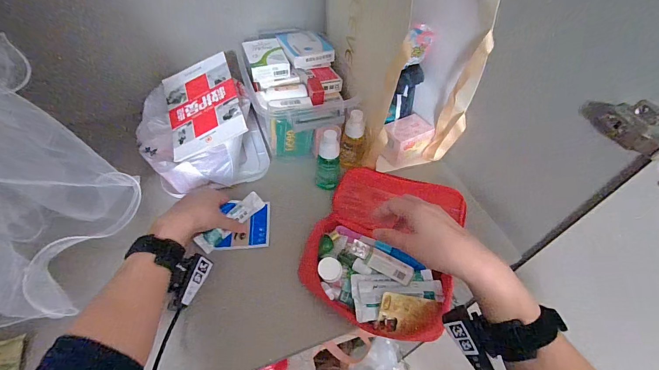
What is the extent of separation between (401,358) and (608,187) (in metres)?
1.097

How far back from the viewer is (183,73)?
24.18 inches

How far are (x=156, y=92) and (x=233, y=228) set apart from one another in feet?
1.098

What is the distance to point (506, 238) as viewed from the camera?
0.576 m

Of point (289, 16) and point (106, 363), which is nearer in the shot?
point (106, 363)

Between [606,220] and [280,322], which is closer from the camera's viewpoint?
[606,220]

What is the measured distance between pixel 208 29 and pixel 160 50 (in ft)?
0.367

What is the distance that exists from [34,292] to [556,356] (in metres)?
0.549

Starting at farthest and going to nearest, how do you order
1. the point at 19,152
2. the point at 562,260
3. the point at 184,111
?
the point at 184,111
the point at 562,260
the point at 19,152

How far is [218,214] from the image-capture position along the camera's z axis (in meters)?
0.505

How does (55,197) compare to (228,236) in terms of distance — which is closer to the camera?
(55,197)

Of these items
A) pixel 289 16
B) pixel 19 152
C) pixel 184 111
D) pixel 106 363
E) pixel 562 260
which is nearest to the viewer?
pixel 106 363

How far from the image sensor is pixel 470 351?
33.8cm

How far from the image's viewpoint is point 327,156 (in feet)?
1.778

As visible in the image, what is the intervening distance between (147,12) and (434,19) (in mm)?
541

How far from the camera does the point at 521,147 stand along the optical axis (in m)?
0.511

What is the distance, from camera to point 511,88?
504mm

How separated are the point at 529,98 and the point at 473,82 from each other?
93 mm

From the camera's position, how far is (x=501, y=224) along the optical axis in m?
0.582

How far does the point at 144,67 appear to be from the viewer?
60.3cm

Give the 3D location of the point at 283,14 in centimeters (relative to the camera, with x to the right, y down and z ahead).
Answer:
(-10.5, -39.4, 70.7)

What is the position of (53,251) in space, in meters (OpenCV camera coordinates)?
(-0.323, 0.078, 0.359)

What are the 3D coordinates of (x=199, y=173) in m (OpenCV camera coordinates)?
(-0.225, -0.019, 0.531)
